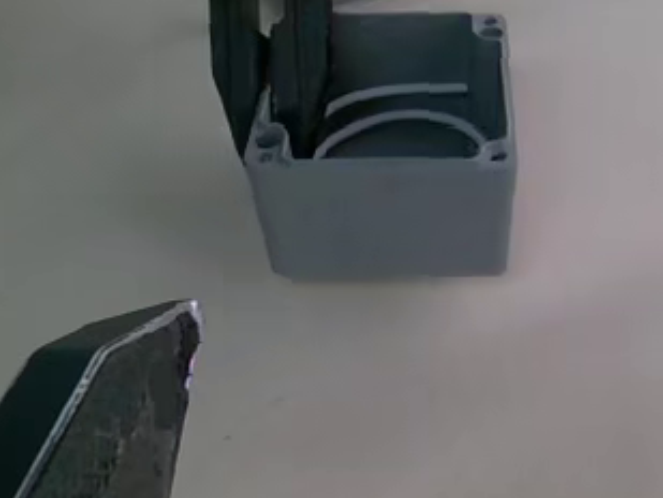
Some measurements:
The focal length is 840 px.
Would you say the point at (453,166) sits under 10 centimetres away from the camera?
No.
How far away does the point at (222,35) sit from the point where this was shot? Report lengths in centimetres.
About 24.1 centimetres.
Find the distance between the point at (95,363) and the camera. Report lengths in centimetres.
About 7.7 centimetres.
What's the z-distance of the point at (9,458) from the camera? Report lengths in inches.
About 2.7 inches.
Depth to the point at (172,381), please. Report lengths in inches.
About 3.7 inches.
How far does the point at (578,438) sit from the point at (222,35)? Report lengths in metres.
About 0.154 metres.
